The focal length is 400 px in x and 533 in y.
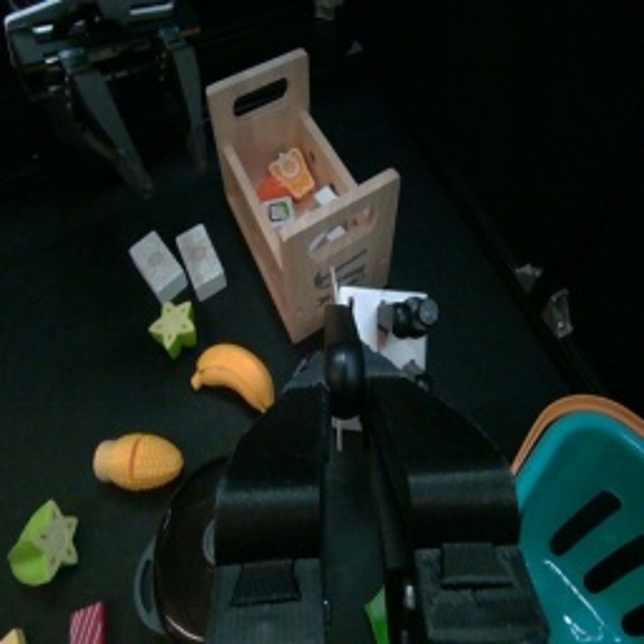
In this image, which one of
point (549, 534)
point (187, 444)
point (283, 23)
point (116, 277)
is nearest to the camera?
point (549, 534)

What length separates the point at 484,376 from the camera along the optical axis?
16.52 inches

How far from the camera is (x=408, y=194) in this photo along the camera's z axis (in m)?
0.544

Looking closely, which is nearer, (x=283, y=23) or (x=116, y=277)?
(x=116, y=277)

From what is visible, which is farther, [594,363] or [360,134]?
[360,134]

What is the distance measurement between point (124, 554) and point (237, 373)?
15.5 cm

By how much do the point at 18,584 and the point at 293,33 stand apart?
2.364ft

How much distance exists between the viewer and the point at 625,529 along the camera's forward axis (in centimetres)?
28.7

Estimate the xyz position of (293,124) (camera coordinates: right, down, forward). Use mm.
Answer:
(-41, -191, 515)

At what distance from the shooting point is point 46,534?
338 millimetres

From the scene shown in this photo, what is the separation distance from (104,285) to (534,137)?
505mm

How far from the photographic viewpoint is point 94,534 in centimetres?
35.6

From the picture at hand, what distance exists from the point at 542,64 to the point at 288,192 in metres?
0.293

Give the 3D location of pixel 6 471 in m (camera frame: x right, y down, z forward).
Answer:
(-0.312, 0.112, 0.384)

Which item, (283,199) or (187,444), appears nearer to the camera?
(187,444)

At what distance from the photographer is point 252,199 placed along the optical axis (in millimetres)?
439

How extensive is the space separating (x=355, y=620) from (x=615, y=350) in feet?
1.008

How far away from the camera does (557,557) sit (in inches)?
12.95

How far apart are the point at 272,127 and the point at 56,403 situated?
13.54 inches

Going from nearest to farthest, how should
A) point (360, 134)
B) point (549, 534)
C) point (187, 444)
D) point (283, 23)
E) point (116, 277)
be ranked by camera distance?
point (549, 534) < point (187, 444) < point (116, 277) < point (360, 134) < point (283, 23)

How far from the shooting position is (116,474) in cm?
34.6

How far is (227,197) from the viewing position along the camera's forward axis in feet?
1.714

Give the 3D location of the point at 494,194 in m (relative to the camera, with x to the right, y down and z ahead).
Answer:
(0.207, -0.114, 0.479)
